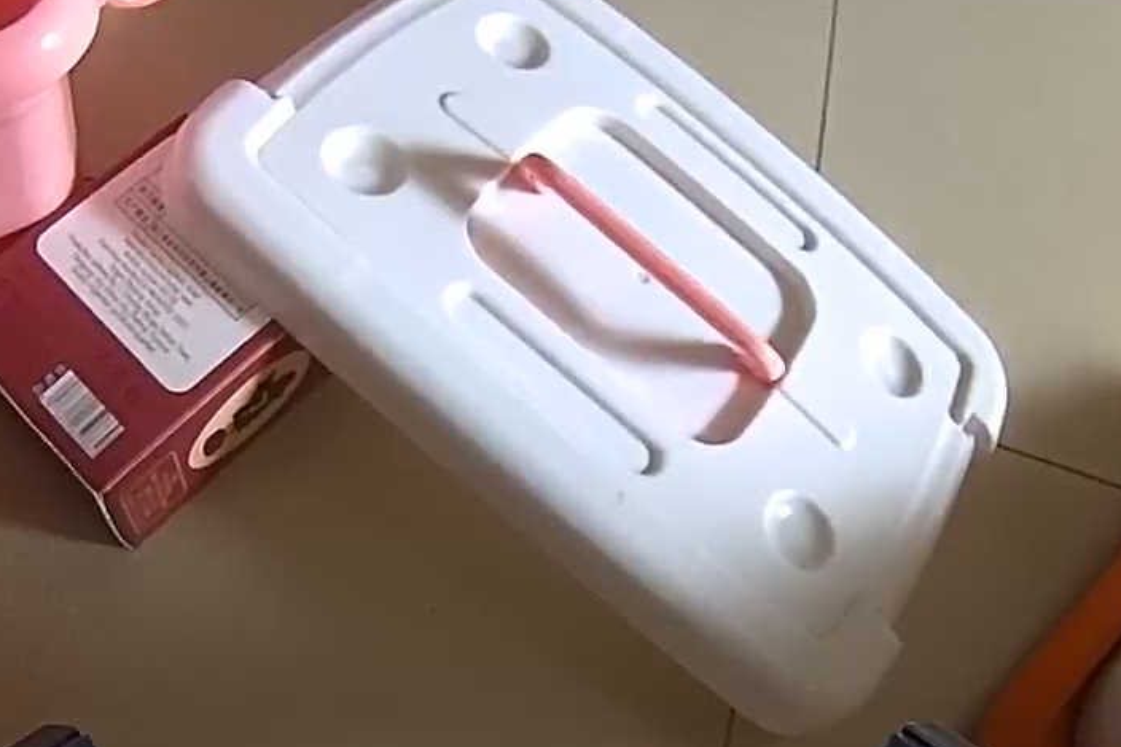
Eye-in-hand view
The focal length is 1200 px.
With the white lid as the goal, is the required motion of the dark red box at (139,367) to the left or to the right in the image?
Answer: Right
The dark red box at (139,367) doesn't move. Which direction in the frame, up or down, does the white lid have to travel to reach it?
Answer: Up
